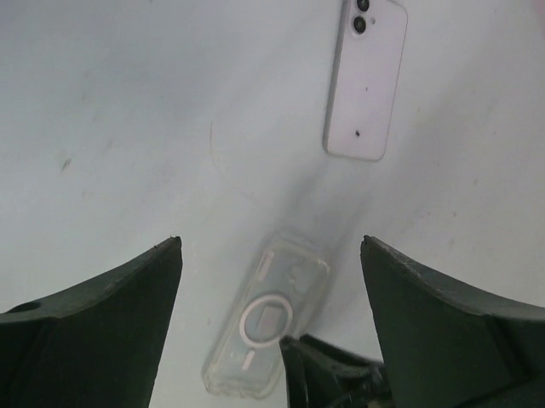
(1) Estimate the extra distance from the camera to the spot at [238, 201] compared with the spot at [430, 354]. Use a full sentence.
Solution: In this image, the spot at [238, 201] is behind the spot at [430, 354] by roughly 19.6 centimeters.
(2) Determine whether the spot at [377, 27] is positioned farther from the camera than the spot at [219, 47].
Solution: Yep.
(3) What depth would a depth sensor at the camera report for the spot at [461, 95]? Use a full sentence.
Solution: Seen from the camera, the spot at [461, 95] lies at a depth of 36.7 centimeters.
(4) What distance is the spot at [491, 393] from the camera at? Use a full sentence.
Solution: The spot at [491, 393] has a depth from the camera of 6.5 centimeters.
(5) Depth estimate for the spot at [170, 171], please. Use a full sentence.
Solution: From the look of it, the spot at [170, 171] is 25.3 centimeters from the camera.
